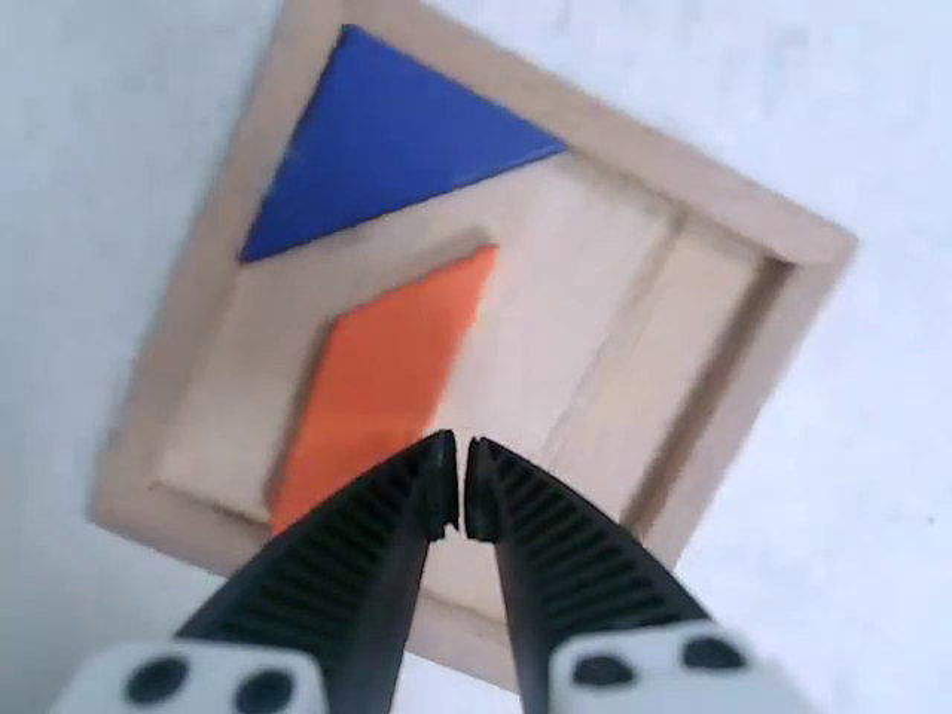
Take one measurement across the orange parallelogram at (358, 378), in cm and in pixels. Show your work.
True span ≈ 2.8 cm
Edge pixels: (317, 361), (436, 412)
Span in pixels = √((436 − 317)² + (412 − 361)²) = 129 px
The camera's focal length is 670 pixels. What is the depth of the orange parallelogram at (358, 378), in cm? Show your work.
Distance = focal length × true span / span in pixels = 670 × 2.8 / 129 = 14.5 cm
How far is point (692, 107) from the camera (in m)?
0.134
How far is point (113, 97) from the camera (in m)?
0.131
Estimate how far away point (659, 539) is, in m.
0.158
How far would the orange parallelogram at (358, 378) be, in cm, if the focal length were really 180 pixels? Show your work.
Distance = focal length × true span / span in pixels = 180 × 2.8 / 129 = 3.9 cm
